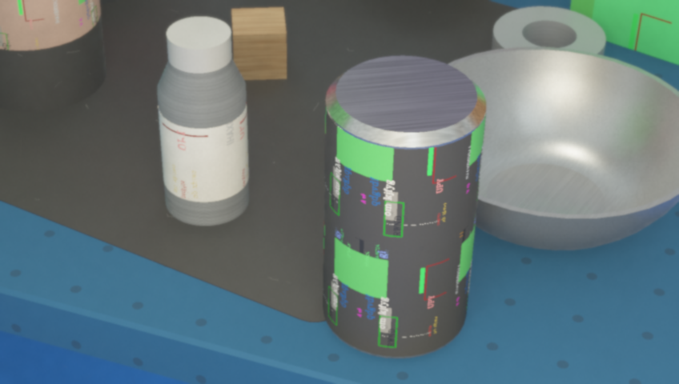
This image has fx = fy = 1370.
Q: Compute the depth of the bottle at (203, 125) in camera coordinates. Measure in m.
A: about 0.647 meters
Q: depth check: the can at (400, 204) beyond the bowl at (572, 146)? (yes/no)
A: no
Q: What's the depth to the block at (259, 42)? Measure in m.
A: about 0.777 meters
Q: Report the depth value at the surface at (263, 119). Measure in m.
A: about 0.759 meters
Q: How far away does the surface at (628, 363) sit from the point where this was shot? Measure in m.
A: about 0.610 meters
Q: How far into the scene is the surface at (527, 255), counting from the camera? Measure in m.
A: about 0.669 meters
